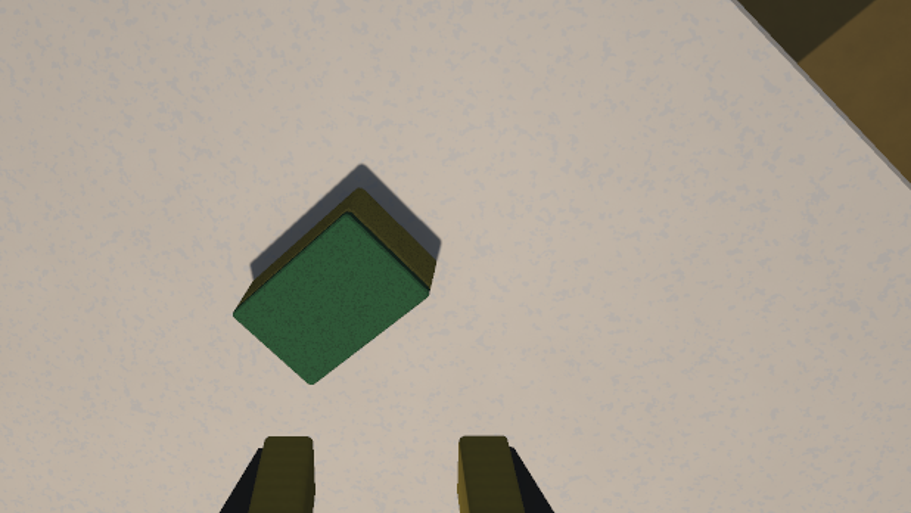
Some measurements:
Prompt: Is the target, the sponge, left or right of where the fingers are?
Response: Left

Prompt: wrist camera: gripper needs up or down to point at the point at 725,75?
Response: Up

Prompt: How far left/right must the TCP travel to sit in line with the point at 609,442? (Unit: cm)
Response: 13.5 centimetres to the right

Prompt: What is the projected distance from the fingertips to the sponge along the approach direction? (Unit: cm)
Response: 26.8 centimetres

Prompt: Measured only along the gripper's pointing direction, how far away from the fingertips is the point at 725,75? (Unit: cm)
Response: 26.4 centimetres

